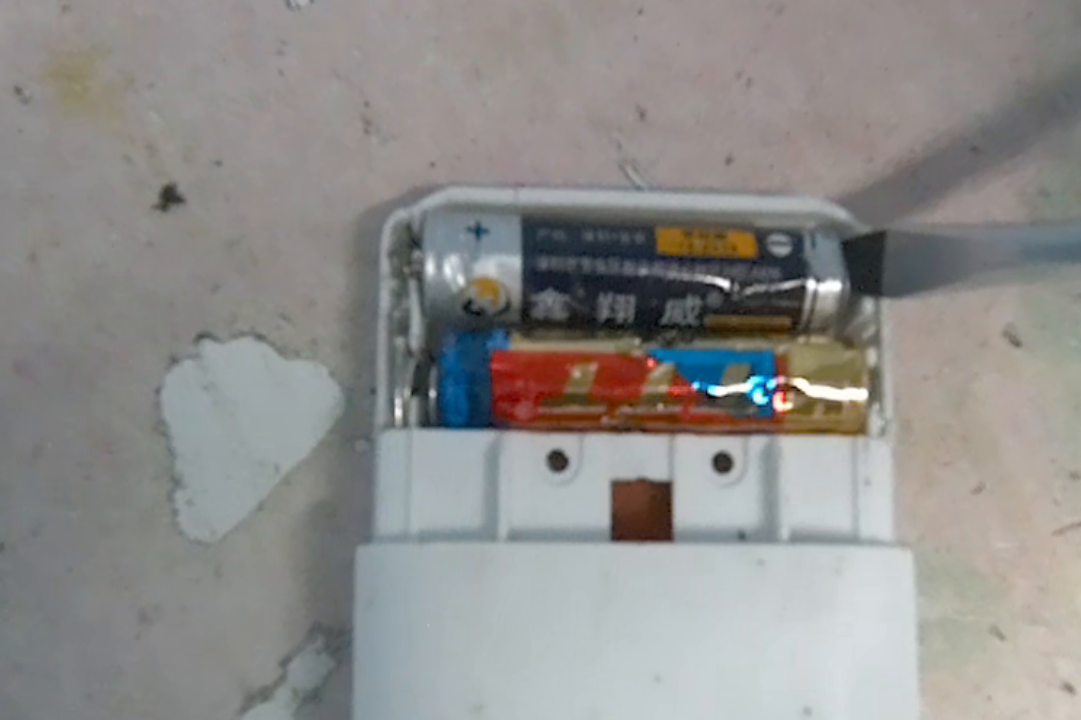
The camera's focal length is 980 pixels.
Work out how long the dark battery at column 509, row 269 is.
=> About 4.3 centimeters
